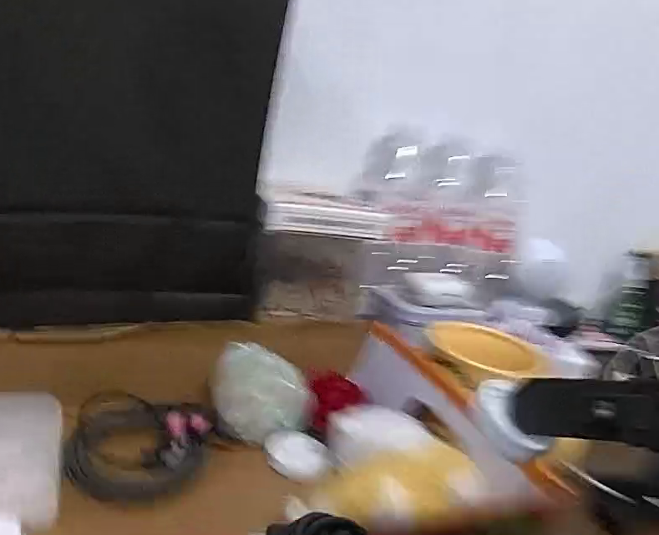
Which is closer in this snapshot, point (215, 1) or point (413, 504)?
point (413, 504)

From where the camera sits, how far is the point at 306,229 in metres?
0.472

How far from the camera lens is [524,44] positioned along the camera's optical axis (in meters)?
0.646

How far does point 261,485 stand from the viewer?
360mm

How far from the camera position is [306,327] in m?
0.457

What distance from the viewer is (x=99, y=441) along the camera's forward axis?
1.203 feet

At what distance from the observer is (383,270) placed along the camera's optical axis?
61.3cm

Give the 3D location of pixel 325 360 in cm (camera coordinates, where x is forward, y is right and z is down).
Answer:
(46.8, -0.3, 7.1)

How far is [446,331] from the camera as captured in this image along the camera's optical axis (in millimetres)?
472

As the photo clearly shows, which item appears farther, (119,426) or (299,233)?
(299,233)

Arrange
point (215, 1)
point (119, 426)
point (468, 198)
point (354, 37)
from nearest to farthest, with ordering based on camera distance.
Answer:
point (119, 426), point (215, 1), point (354, 37), point (468, 198)

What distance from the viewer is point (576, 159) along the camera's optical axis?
28.19 inches

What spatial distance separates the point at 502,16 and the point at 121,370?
1.728 feet

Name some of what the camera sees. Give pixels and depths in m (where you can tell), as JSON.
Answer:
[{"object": "tin", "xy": [502, 419]}, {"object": "grey cable coil", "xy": [130, 444]}, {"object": "pale green ball", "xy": [260, 390], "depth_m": 0.396}, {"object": "clear plastic bottle", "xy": [9, 461]}]

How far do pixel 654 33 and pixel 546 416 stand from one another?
72.7 centimetres

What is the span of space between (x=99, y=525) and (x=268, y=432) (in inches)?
5.10

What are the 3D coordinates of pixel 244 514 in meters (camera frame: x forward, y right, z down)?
(0.330, -0.050, 0.139)

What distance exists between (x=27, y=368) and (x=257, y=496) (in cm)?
17.5
